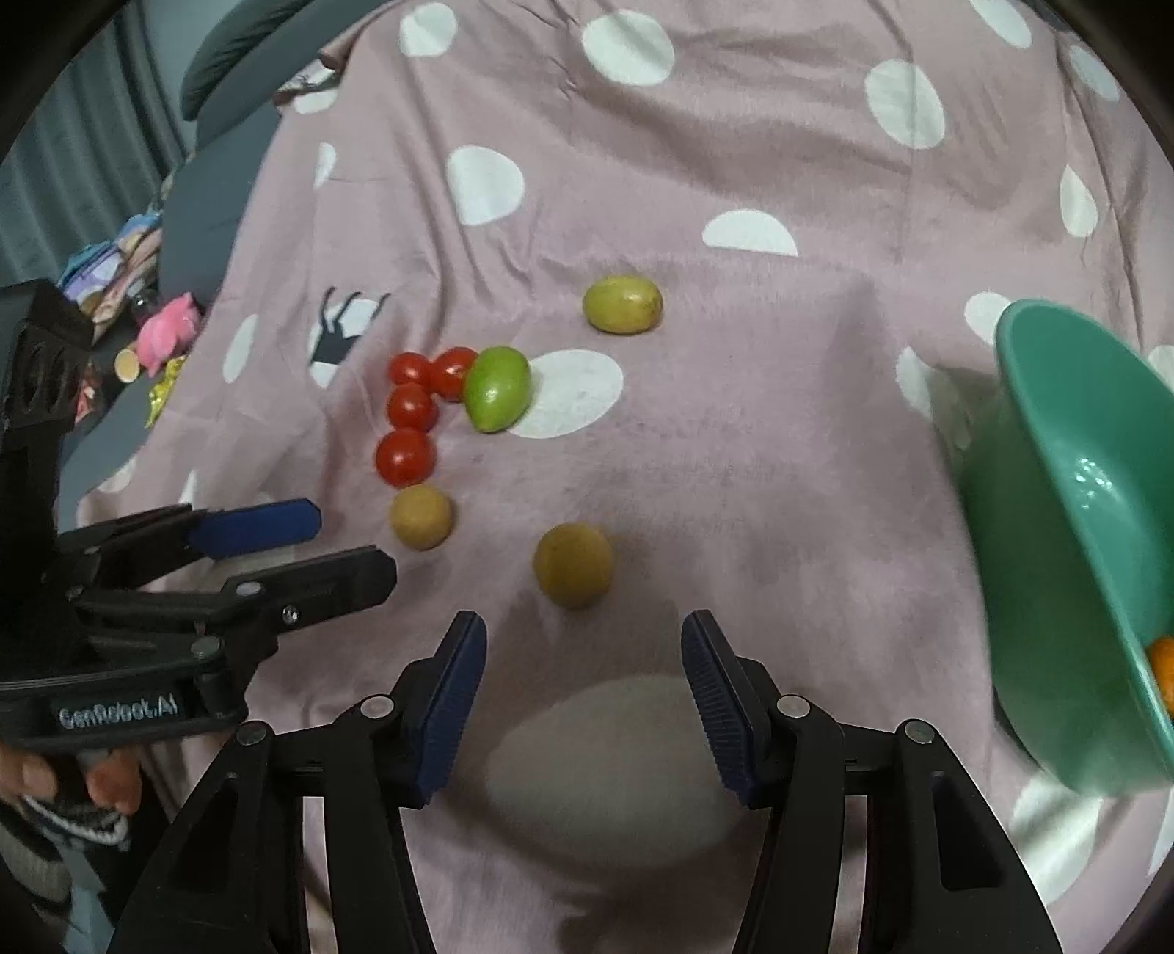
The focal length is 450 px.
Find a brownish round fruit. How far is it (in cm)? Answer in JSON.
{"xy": [422, 511], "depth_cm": 17.1}
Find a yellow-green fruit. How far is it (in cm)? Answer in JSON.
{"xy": [572, 555], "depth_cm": 14.4}
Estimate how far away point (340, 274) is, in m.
0.267
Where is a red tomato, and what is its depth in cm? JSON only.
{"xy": [405, 455], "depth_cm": 19.4}
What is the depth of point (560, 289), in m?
0.272
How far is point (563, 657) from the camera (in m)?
0.141
